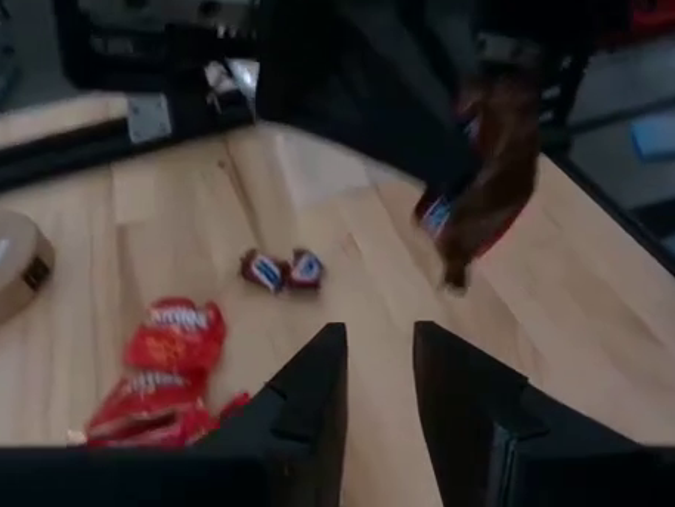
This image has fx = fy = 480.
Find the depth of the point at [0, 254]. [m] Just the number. 0.452
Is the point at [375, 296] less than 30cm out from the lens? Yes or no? No
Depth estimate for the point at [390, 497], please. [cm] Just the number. 32.0
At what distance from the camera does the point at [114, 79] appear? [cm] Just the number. 15.0
